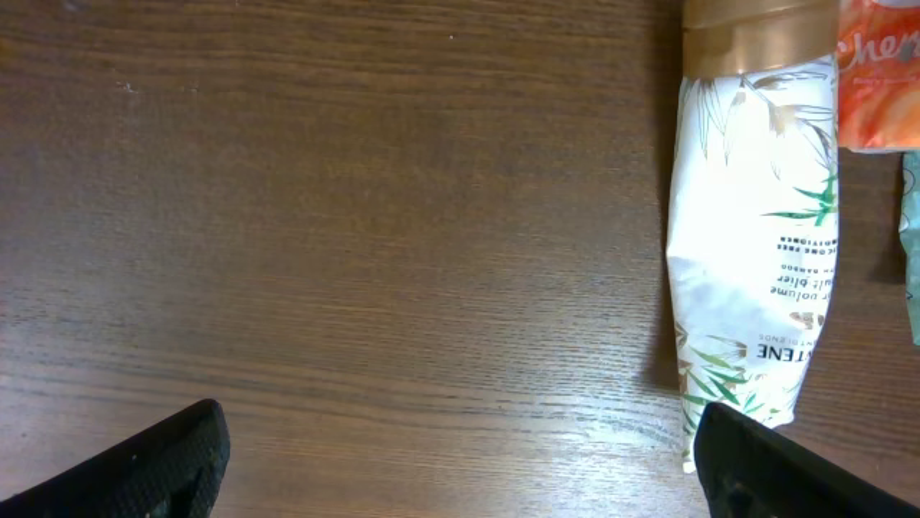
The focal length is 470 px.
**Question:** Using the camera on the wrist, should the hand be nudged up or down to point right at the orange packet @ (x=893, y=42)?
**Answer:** Up.

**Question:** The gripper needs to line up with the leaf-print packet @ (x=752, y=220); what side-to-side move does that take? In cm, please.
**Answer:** 11.7 cm to the right.

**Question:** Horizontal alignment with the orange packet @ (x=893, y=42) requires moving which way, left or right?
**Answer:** Right.

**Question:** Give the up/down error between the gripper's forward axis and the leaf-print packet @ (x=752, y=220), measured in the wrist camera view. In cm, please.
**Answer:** 0.8 cm up.

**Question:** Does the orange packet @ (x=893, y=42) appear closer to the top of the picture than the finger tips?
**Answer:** Yes.

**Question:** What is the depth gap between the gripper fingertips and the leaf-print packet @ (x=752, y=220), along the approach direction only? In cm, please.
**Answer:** 10.2 cm.

